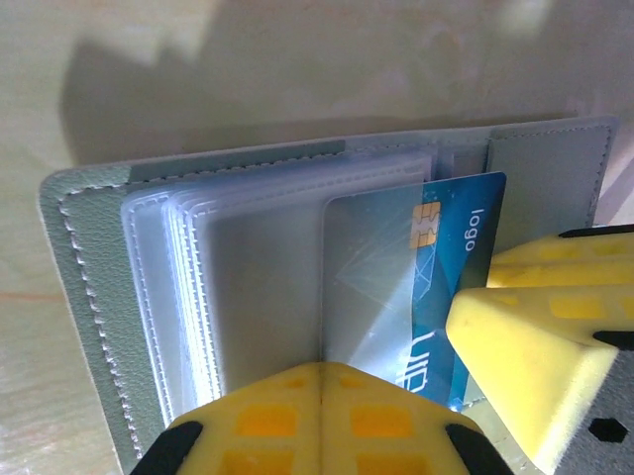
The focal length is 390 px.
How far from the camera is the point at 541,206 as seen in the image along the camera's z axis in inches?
4.82

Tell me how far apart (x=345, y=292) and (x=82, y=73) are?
6.5 centimetres

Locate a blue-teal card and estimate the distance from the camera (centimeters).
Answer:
[456, 247], 10.1 centimeters

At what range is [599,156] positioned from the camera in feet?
0.43

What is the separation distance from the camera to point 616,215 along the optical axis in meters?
0.16

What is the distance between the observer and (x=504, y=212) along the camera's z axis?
0.377ft

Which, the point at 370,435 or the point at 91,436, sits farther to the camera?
the point at 91,436

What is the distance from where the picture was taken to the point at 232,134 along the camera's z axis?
77 millimetres

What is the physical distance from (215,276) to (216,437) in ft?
0.09

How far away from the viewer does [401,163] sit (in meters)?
0.08

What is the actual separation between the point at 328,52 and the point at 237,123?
24 mm

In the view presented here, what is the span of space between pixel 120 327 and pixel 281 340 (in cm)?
3.2

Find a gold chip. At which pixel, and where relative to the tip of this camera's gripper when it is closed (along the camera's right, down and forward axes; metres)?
(424, 228), offset (0.025, -0.032, -0.002)

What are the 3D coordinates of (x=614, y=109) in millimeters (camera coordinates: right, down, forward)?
(105, -45, 136)

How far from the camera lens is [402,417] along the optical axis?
0.07m

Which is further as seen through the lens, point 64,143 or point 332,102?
point 332,102

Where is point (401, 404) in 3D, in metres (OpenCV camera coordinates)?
(0.015, 0.030, 0.070)

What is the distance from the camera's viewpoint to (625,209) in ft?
0.54

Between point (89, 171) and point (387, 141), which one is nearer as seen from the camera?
point (89, 171)
